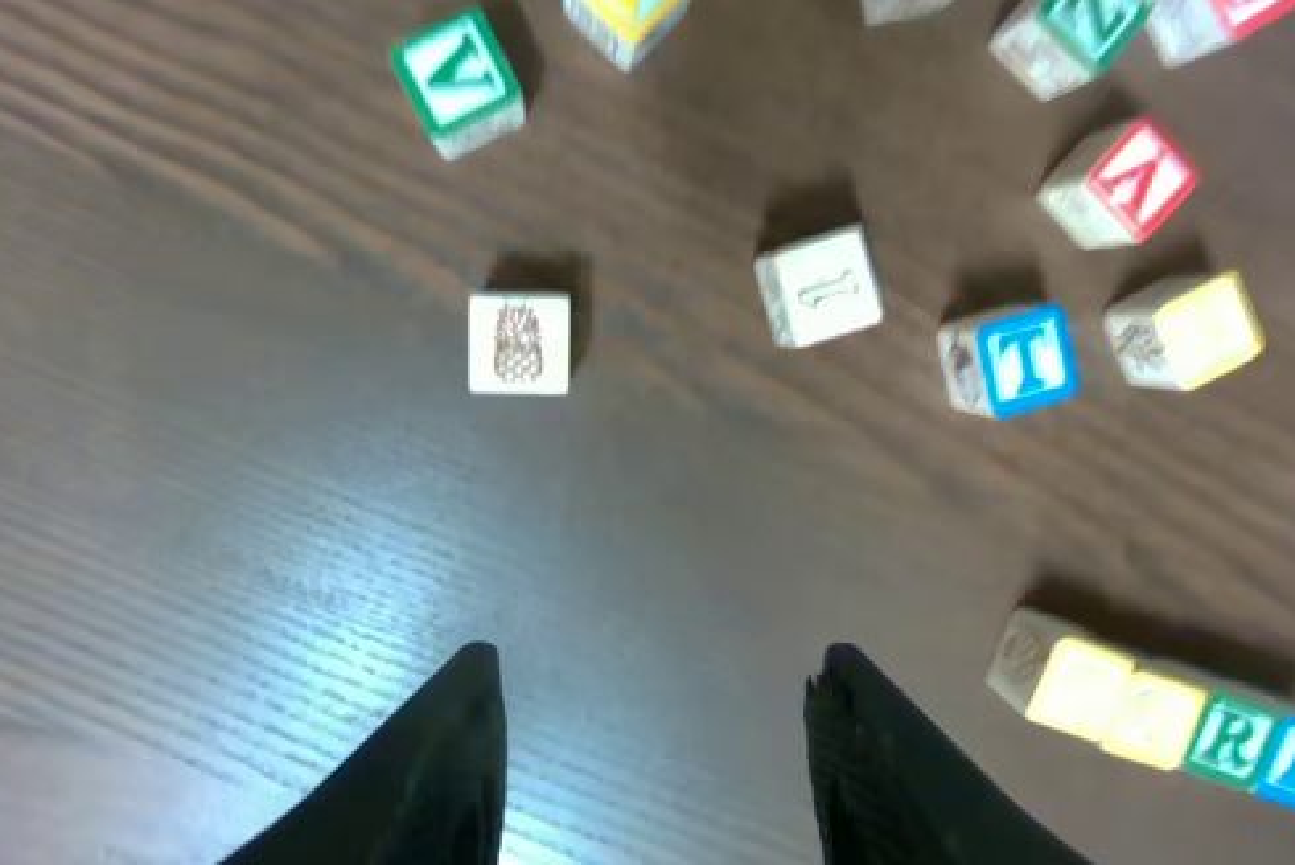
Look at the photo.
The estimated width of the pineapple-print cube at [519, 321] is 3.0 cm.
